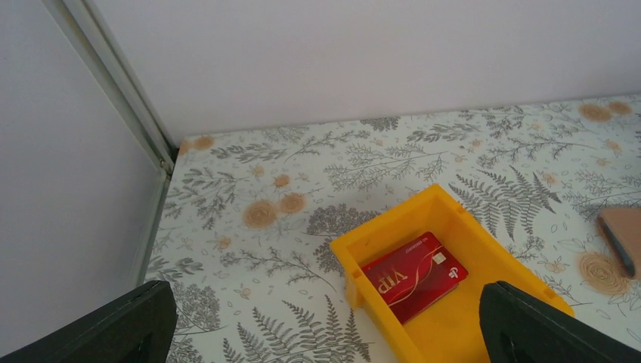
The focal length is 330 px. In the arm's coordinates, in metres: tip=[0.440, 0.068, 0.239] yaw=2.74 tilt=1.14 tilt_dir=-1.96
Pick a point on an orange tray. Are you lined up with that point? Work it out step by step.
Orange tray: pixel (453, 219)
Spot straight below the gripper: below the picture
Gap right in the picture ≈ 0.105 m
Gap up in the picture ≈ 0.126 m
Picture right, in the arm's axes = (cos(yaw), sin(yaw)) = (cos(2.74), sin(2.74)) = (-0.920, 0.391)
Picture up, in the arm's axes = (-sin(yaw), cos(yaw)) = (-0.391, -0.920)
Move = gap right · picture right + gap up · picture up = 0.105 · (-0.920, 0.391) + 0.126 · (-0.391, -0.920) = (-0.146, -0.075) m
Goal = tip + move = (0.440, 0.068) + (-0.146, -0.075) = (0.294, -0.007) m
Distance to move = √((-0.146)² + (-0.075)²) = 0.164 m
Lined up (within 0.02 m)? 0.164 ≥ 0.02, so no
